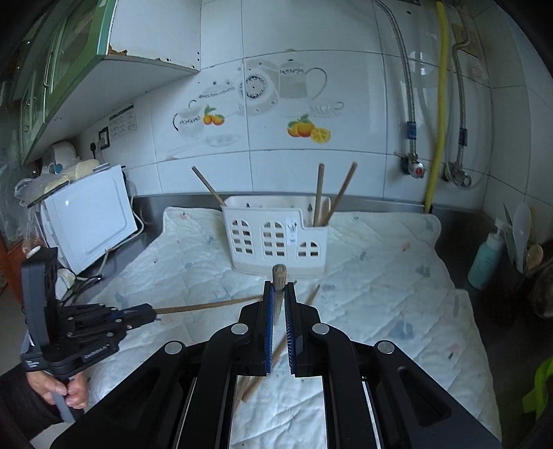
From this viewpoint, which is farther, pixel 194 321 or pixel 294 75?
pixel 294 75

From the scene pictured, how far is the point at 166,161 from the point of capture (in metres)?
0.57

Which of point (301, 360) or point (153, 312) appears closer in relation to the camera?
point (301, 360)

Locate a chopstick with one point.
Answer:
[279,276]

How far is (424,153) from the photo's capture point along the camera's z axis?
1.259 ft

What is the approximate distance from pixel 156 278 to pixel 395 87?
0.69 metres

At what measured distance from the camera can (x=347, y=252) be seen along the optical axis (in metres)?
0.47

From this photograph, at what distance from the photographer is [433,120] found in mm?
337

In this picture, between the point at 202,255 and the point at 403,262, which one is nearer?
the point at 403,262

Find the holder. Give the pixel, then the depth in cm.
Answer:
(277, 238), 37.6 cm

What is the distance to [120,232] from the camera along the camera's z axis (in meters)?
0.56

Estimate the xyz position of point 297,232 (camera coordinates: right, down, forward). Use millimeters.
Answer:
(36, -4, 364)

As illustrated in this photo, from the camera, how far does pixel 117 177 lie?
519mm

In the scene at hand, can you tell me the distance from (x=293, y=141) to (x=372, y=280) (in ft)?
1.15

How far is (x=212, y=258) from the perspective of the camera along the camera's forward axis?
479mm

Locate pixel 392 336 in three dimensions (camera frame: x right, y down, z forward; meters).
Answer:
(0.174, 0.151, 0.257)

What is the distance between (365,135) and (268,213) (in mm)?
290

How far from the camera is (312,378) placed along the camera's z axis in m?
0.22

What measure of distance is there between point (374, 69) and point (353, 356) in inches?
20.66
